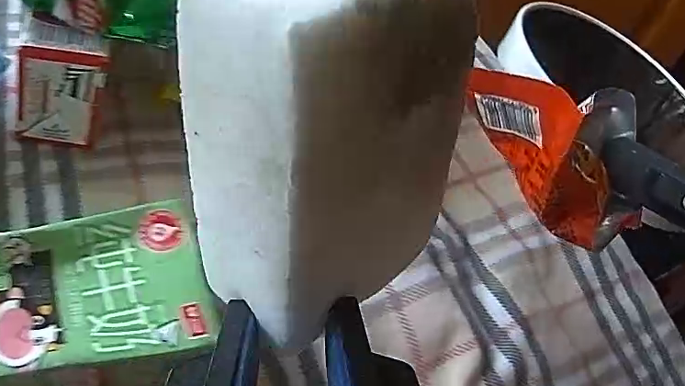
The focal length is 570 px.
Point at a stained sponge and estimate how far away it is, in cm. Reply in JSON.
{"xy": [325, 43], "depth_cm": 6.6}
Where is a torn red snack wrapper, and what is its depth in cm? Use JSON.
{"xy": [576, 172], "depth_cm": 15.9}
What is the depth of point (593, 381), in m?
0.20
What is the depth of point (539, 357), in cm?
19.9
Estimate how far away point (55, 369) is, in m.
0.12
